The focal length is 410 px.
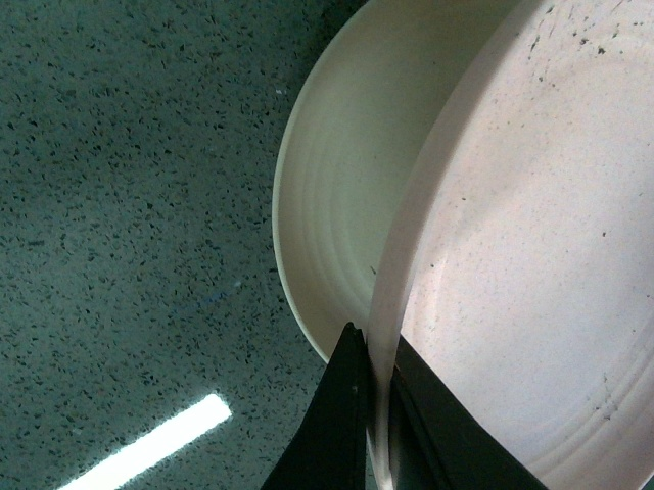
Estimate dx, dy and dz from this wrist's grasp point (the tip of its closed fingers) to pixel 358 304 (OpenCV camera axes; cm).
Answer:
(0.7, 0.6, 10.5)

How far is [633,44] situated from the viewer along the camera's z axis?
116 mm

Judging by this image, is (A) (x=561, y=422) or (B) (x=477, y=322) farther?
(A) (x=561, y=422)

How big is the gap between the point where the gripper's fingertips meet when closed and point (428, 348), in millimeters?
30

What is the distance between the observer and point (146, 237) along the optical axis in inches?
7.47

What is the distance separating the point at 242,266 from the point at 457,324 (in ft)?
0.37

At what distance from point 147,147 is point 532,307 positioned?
0.556 feet

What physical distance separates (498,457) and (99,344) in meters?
0.19

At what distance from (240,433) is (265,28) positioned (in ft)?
0.67

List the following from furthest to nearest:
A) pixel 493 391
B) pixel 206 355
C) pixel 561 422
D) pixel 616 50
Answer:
pixel 206 355
pixel 561 422
pixel 493 391
pixel 616 50

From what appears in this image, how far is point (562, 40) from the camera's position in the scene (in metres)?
0.10

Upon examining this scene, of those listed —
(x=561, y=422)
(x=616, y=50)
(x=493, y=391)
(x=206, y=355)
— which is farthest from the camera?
(x=206, y=355)

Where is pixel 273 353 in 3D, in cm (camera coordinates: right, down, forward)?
(-2.8, 5.4, 21.5)

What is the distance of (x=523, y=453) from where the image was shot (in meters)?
0.16

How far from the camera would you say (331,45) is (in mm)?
158

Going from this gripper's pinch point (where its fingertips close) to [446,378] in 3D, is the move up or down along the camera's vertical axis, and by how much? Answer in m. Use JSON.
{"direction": "down", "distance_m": 0.019}

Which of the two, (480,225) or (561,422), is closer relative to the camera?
(480,225)

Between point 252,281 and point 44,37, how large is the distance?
0.14m

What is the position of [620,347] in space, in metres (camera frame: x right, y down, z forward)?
(0.128, 0.042, 0.175)

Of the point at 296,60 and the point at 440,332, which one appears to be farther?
the point at 296,60

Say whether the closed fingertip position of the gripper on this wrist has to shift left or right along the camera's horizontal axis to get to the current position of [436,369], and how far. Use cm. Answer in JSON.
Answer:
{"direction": "right", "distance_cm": 2.5}

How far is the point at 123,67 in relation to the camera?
17.3cm

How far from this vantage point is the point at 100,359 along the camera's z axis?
0.20m

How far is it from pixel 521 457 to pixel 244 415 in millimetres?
136

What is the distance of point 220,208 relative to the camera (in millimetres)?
194

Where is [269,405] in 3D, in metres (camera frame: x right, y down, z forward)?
(-0.031, 0.084, 0.222)

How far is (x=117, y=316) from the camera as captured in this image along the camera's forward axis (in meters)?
0.20
